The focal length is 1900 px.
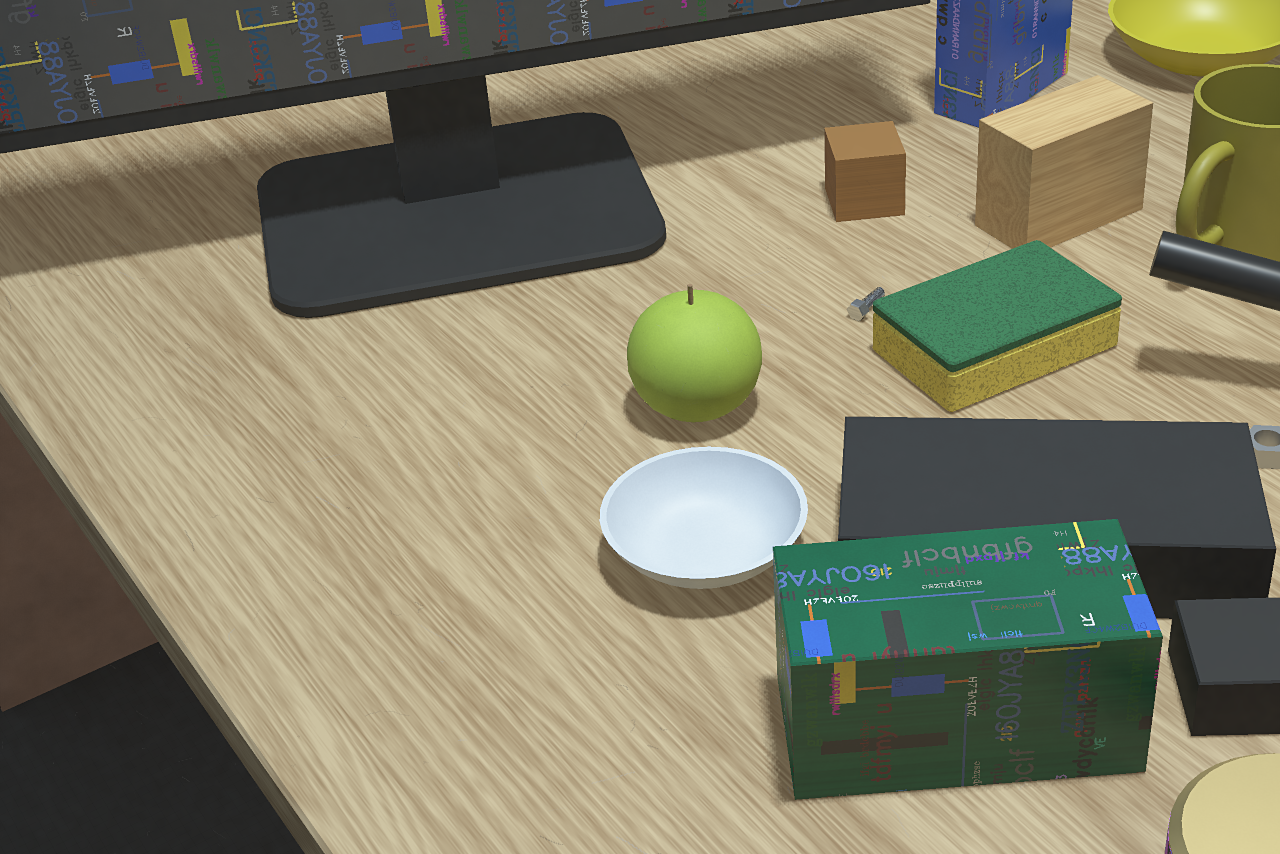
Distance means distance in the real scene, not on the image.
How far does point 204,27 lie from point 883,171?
371 millimetres

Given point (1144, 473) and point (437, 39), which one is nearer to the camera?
point (1144, 473)

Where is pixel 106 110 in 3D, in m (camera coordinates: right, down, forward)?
(-0.283, -0.168, 1.005)

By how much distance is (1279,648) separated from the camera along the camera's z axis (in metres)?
0.724

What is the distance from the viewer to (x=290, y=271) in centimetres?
103.5

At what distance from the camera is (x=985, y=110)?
1122 millimetres

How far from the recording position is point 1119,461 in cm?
80.4

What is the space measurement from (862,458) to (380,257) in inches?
13.52

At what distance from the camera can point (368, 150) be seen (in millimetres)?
1142

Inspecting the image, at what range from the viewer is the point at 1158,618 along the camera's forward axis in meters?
0.783

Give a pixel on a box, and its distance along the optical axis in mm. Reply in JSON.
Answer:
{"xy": [1070, 475], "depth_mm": 798}

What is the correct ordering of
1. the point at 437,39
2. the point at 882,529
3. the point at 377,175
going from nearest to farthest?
the point at 882,529 → the point at 437,39 → the point at 377,175

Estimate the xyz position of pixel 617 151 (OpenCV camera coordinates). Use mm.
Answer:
(-13, -163, 1120)

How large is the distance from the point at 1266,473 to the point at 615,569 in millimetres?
297

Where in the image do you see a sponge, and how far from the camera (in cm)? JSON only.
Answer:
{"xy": [995, 324], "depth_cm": 91.1}

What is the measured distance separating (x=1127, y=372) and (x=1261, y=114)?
0.603 ft

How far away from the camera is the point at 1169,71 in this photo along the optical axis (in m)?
1.174

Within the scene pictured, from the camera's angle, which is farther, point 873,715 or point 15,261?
point 15,261

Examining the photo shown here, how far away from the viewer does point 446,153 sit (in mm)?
1074
